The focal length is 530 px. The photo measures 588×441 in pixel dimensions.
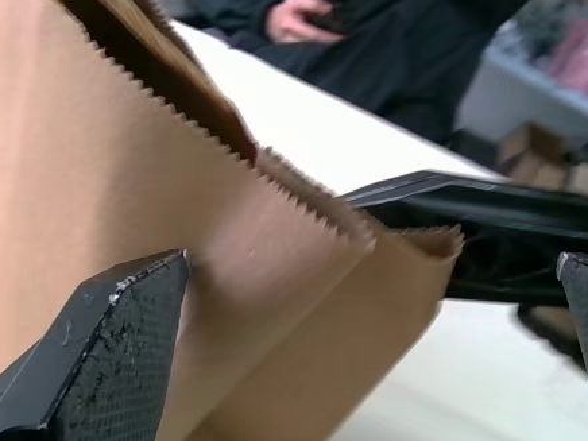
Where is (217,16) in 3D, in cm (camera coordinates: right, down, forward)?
(-12.5, -33.7, 89.6)

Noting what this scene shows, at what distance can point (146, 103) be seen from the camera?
0.268 feet

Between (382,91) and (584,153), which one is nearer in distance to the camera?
(584,153)

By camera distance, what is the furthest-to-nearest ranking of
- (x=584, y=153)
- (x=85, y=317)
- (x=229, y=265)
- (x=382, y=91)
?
(x=382, y=91) → (x=584, y=153) → (x=229, y=265) → (x=85, y=317)

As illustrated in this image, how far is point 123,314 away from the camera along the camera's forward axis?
7.3 cm

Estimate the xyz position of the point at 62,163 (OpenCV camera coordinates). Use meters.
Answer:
(-0.041, -0.010, 0.096)

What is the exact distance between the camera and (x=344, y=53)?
0.85 m

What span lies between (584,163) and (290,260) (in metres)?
0.09

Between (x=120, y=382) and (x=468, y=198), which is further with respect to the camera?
(x=468, y=198)

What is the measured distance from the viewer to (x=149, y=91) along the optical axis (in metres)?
0.08

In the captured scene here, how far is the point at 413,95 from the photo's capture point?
0.87 m

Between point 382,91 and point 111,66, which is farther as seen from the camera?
point 382,91

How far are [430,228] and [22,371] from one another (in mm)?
86

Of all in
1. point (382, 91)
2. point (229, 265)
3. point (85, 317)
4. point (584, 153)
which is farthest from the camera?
point (382, 91)

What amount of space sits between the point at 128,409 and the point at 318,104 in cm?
52.2

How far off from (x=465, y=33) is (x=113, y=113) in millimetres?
936

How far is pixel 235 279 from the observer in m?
0.10

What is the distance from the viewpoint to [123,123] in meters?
0.09

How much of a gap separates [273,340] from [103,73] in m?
0.06

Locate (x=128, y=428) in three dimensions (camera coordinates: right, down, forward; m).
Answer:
(-0.023, 0.028, 0.072)

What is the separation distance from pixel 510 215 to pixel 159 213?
80 mm

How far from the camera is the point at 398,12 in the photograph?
87.6 centimetres

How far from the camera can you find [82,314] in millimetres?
70
